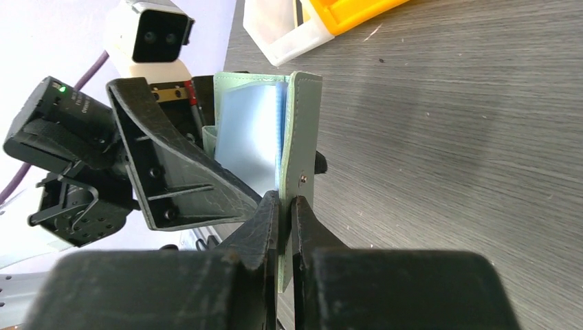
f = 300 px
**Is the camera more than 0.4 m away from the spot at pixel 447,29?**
no

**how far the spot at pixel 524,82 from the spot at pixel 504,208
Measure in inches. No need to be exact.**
3 in

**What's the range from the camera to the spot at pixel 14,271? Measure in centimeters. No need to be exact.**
36 cm

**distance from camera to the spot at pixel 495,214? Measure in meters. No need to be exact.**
0.20 m

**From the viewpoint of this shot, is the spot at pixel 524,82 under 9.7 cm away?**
no

